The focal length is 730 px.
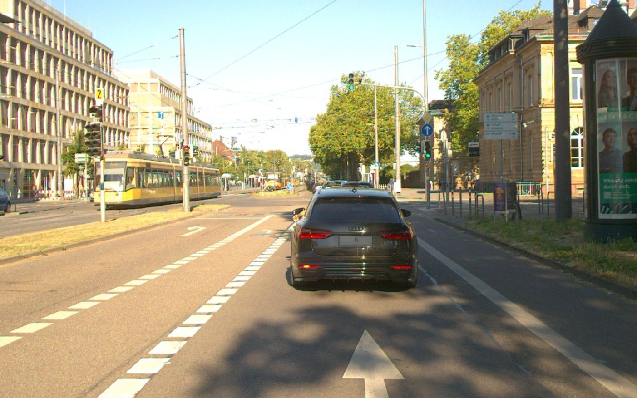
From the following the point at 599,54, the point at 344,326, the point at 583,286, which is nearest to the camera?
the point at 344,326

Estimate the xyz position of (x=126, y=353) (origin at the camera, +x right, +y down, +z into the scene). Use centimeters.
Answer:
(-170, 131, 659)

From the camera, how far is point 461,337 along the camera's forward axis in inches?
288

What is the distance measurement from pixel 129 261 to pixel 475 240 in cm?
879

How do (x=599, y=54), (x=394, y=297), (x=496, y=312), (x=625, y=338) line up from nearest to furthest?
(x=625, y=338) → (x=496, y=312) → (x=394, y=297) → (x=599, y=54)

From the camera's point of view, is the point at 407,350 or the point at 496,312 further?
the point at 496,312

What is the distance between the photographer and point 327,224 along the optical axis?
390 inches

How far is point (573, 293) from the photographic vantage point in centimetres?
997

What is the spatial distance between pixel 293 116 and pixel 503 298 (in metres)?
40.8

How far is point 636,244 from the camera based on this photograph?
1396 cm

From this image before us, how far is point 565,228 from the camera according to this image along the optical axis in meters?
18.7

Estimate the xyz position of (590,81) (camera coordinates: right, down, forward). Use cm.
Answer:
(616, -253, 1630)

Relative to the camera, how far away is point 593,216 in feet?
53.8

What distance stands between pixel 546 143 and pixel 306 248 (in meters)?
40.7

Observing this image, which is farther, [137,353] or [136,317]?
[136,317]

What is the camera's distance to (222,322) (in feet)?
26.0

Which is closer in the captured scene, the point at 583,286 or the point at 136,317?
the point at 136,317

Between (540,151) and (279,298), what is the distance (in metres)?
43.1

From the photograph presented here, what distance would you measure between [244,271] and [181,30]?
2577 centimetres

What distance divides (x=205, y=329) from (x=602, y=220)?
1139 centimetres

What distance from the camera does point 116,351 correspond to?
22.1 ft

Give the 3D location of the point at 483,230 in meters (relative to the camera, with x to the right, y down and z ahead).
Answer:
(4.52, 0.83, 19.97)

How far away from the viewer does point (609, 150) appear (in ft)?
51.9
